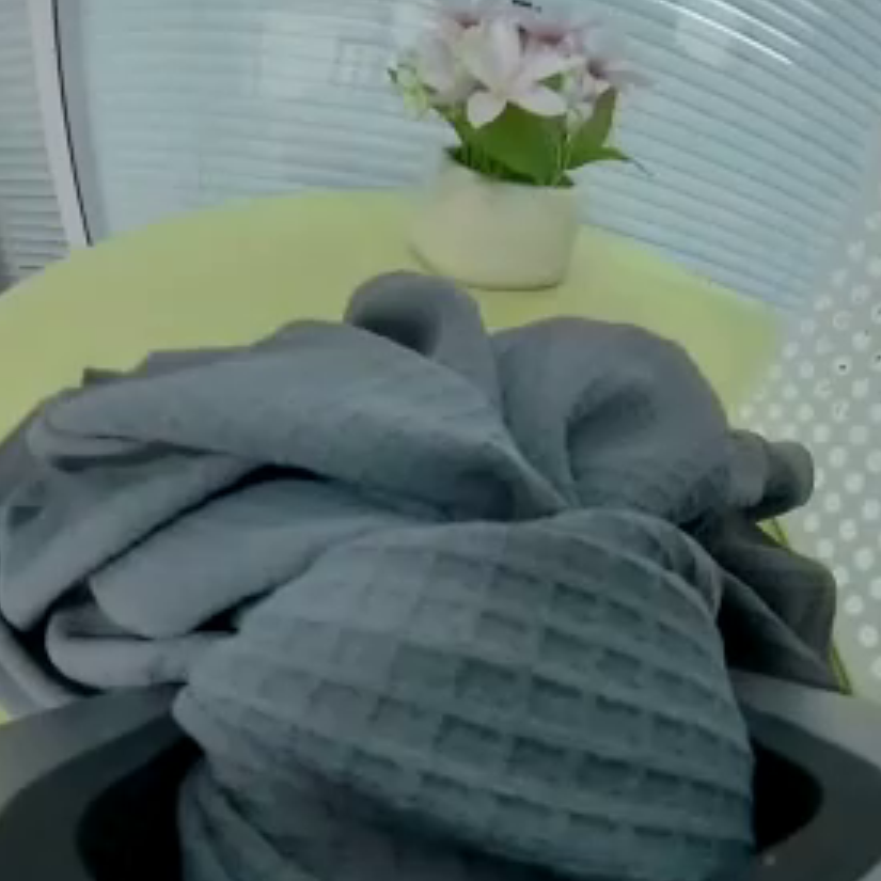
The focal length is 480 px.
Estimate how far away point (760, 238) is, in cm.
51.2
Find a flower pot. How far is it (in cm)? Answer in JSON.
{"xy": [498, 216], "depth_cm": 30.8}
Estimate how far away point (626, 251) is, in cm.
46.2
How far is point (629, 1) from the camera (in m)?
0.35
